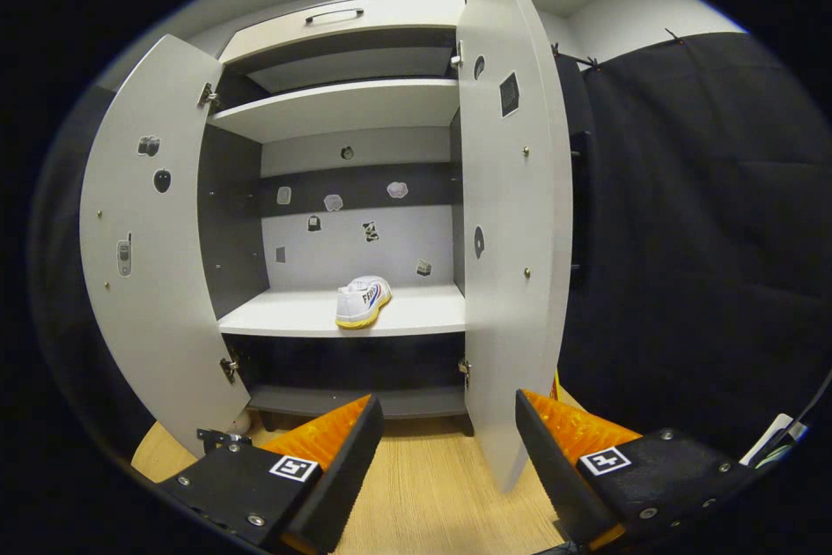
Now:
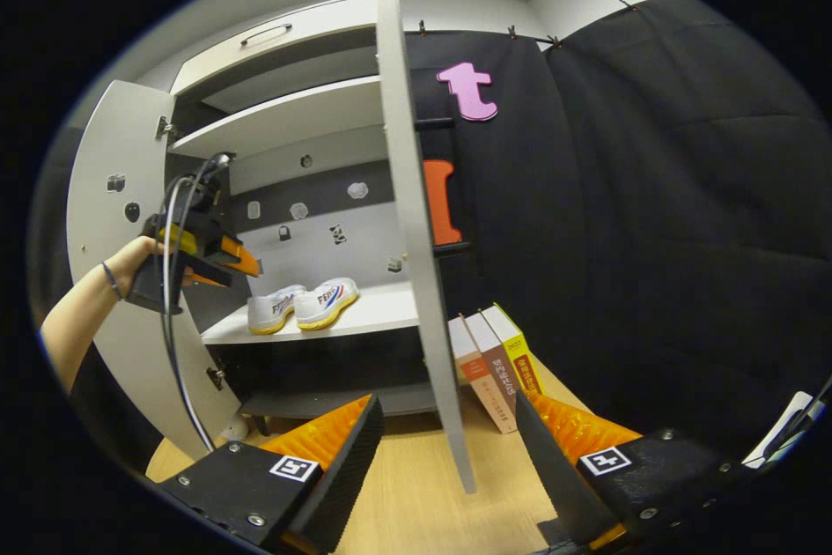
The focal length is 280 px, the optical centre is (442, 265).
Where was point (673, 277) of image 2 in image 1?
[678, 303]
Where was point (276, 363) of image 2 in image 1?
[279, 357]
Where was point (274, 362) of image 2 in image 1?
[277, 356]
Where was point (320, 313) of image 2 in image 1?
[365, 312]
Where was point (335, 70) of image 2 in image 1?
[397, 66]
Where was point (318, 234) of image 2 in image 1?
[349, 229]
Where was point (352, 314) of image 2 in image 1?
[388, 315]
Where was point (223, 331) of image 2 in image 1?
[240, 320]
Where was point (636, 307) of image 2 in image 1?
[640, 327]
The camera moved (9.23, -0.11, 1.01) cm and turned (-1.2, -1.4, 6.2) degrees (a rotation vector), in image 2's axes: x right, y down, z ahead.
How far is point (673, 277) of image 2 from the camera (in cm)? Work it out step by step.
In image 1: (678, 303)
Lens distortion: too large to triangulate
Estimated depth ≈ 63.3 cm
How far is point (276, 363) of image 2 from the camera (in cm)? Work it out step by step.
In image 1: (279, 357)
Lens distortion: too large to triangulate
Estimated depth ≈ 62.9 cm
